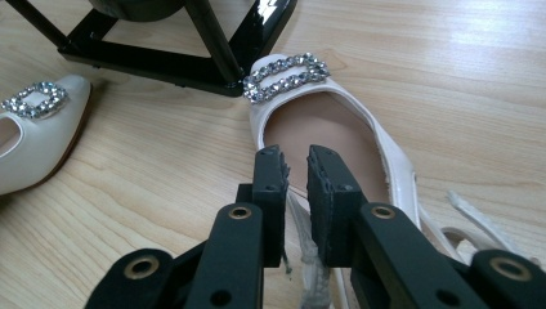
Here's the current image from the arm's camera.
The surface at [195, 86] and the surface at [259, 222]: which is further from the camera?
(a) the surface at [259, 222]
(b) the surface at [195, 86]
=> b
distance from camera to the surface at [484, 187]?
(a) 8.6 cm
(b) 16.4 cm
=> b
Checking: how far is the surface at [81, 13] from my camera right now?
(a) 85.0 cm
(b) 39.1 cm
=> b
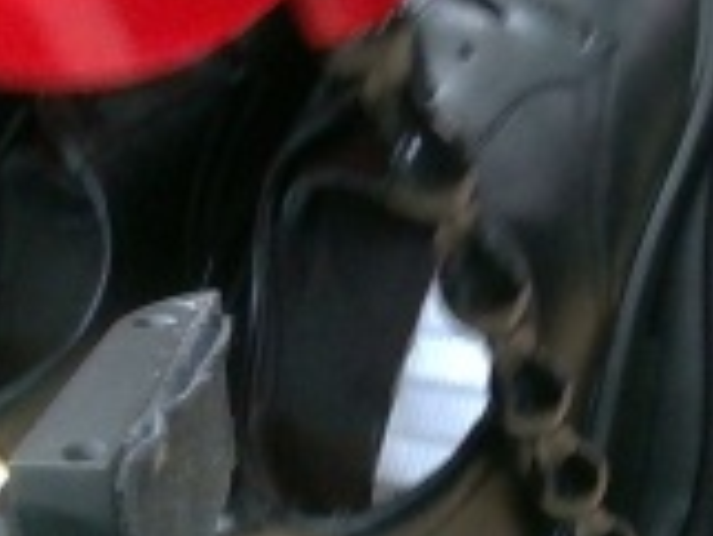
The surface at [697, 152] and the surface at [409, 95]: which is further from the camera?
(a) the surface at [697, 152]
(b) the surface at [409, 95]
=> a
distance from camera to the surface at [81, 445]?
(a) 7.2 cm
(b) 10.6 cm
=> a
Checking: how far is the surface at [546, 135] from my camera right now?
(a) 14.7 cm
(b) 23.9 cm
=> b
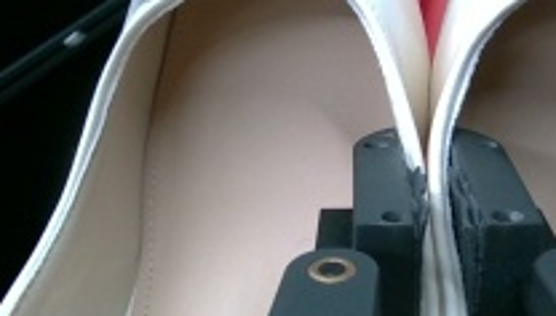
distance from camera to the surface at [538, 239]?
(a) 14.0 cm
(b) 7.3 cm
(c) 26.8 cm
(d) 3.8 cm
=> b
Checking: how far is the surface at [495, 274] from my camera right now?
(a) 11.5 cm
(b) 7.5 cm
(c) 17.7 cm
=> b
